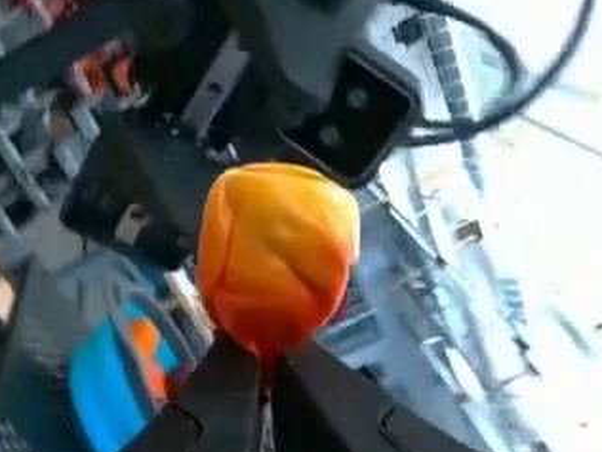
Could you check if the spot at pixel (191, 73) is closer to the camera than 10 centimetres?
no
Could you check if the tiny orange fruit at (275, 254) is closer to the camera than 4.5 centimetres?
no
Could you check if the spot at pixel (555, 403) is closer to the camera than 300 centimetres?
no
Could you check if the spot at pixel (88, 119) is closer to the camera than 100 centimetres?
no
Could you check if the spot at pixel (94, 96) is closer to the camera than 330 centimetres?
yes
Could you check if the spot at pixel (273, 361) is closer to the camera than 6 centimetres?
no
